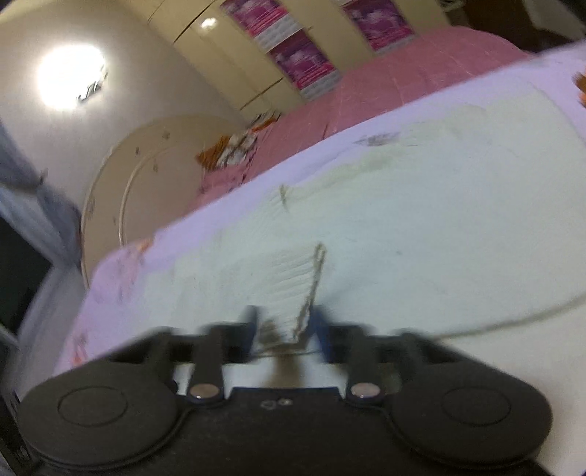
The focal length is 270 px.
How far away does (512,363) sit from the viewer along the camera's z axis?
0.079 meters

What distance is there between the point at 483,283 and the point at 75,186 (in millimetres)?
1612

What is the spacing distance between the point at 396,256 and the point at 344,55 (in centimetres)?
231.7

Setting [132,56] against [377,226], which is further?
[132,56]

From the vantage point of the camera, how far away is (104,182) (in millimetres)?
1210

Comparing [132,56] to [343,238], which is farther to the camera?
[132,56]

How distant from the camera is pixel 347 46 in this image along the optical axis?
1727mm

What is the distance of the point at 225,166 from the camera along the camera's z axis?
168.4 cm

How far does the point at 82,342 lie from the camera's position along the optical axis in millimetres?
501

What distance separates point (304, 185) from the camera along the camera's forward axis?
0.275m

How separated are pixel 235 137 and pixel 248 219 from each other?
67.46 inches

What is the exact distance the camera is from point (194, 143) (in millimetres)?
1783

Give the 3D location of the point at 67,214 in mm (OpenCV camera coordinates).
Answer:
(-1065, -174, 989)

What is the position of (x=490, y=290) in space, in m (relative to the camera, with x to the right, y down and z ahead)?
(0.096, 0.019, 0.104)

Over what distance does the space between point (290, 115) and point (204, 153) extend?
26.40 inches

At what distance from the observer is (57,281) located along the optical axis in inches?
39.84

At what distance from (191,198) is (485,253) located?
174.1 cm

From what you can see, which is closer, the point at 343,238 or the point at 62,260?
the point at 343,238

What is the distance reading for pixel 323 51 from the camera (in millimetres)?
1798

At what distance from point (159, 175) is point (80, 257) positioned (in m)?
0.708

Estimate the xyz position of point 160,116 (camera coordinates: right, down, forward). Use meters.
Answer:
(-0.914, -0.947, 1.625)

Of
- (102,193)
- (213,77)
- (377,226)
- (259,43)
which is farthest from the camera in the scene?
(213,77)

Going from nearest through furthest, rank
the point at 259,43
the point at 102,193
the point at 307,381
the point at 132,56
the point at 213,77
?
the point at 307,381 < the point at 102,193 < the point at 132,56 < the point at 259,43 < the point at 213,77
